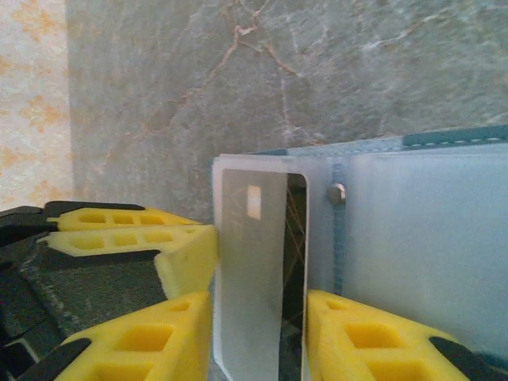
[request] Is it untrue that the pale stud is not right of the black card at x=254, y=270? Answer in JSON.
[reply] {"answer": "yes"}
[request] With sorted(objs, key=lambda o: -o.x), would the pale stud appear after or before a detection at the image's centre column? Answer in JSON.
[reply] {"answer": "before"}
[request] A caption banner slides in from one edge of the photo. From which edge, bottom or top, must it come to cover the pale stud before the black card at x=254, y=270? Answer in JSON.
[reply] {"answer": "top"}
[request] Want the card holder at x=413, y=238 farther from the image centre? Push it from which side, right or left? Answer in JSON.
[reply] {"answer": "left"}
